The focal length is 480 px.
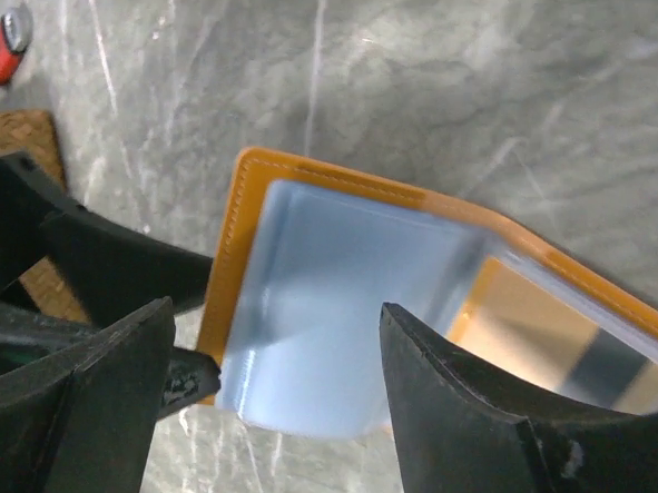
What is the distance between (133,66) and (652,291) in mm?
285

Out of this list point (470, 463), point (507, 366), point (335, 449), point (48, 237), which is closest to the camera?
point (470, 463)

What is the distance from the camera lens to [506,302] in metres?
0.15

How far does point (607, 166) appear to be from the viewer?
5.25 inches

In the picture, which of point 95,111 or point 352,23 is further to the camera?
point 95,111

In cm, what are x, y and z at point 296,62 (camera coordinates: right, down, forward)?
(-1.4, -7.6, 19.9)

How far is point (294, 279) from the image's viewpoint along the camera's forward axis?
0.513 feet

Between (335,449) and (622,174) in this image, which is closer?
(622,174)

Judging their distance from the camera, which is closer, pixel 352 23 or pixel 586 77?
pixel 586 77

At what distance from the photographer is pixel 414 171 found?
0.17 meters

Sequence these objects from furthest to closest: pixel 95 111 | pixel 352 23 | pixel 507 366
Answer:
pixel 95 111
pixel 352 23
pixel 507 366

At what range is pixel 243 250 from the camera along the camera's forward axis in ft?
0.50

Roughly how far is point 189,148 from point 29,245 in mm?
97

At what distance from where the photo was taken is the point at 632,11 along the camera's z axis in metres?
0.12

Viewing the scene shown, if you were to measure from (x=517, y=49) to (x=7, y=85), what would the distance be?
50.0cm

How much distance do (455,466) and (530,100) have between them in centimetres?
10.7

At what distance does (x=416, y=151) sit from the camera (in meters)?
0.17

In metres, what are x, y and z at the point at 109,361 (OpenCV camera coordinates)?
(-0.045, 0.023, 0.094)

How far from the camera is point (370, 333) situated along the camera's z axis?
168 millimetres

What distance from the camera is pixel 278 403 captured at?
17.8 cm

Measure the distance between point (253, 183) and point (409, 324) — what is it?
60 mm

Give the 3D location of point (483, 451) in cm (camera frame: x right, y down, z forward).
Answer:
(2.1, 2.9, 6.9)

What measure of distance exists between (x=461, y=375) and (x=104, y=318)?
7.33 inches
